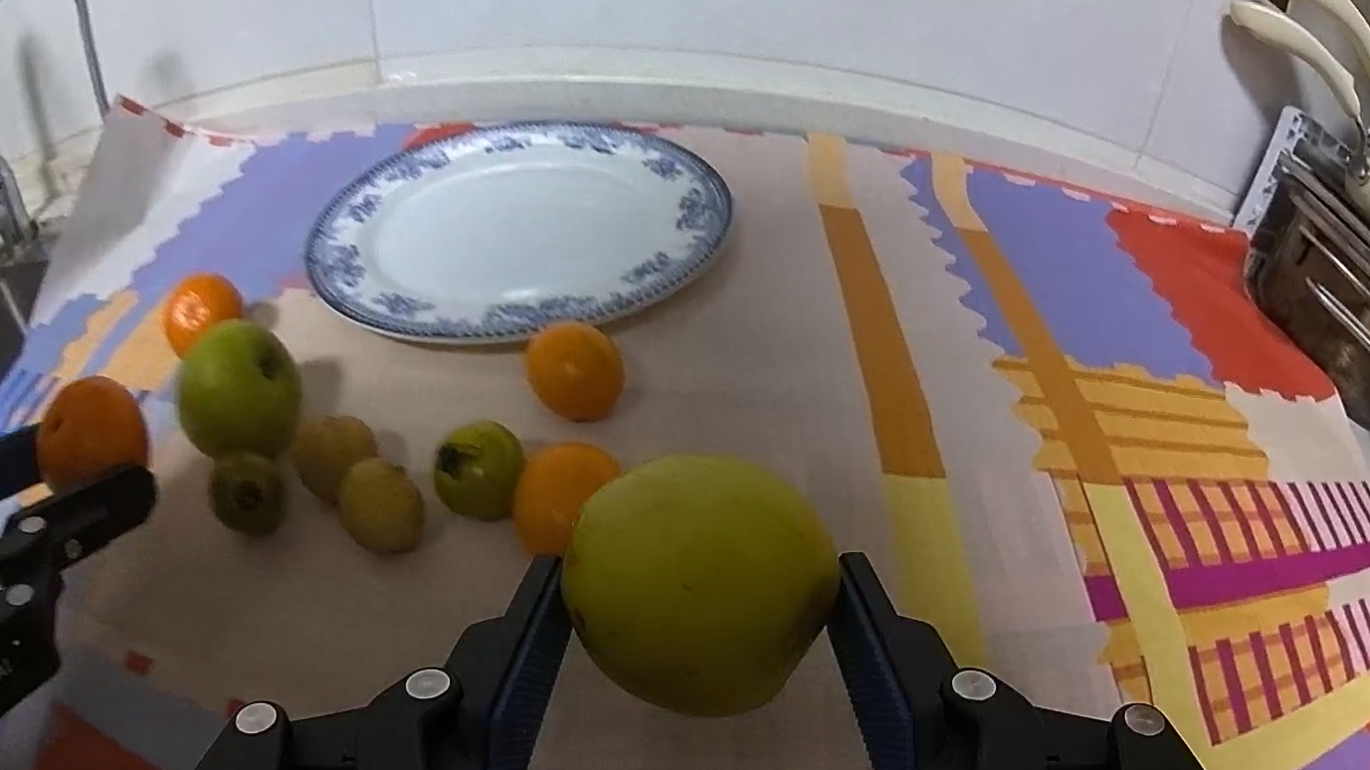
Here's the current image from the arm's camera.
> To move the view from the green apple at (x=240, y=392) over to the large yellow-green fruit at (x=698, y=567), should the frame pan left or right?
right
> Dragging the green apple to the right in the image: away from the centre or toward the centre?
toward the centre
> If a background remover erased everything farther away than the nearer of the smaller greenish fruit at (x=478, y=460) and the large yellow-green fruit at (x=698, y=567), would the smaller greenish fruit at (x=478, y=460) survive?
no
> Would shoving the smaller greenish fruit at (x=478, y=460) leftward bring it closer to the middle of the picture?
no
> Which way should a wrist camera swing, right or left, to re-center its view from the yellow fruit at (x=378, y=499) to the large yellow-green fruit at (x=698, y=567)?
right
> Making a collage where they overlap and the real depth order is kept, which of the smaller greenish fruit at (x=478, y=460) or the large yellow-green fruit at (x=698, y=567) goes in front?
the large yellow-green fruit
